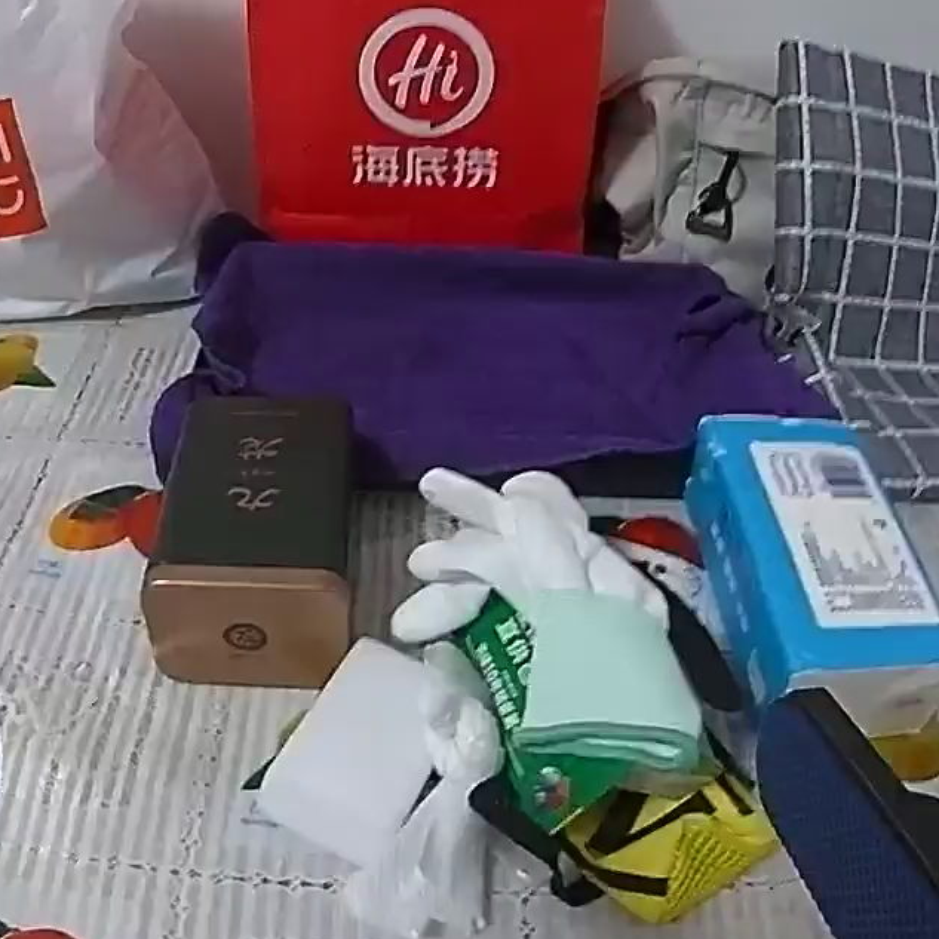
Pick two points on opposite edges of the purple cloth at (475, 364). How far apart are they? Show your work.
Actual span ≈ 36.0 cm
Endpoints: (200, 343), (813, 390)
Apparent span = √((813 − 200)² + (390 − 343)²) = 615 px
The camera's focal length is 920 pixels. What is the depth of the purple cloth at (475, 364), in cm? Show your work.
Depth = focal length × actual span ÷ apparent span = 920 × 36.0 ÷ 615 = 53.9 cm
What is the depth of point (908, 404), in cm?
51.5
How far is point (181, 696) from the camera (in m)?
0.366
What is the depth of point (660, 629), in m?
0.307
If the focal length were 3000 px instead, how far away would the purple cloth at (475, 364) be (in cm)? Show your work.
Depth = focal length × actual span ÷ apparent span = 3000 × 36.0 ÷ 615 = 175.6 cm
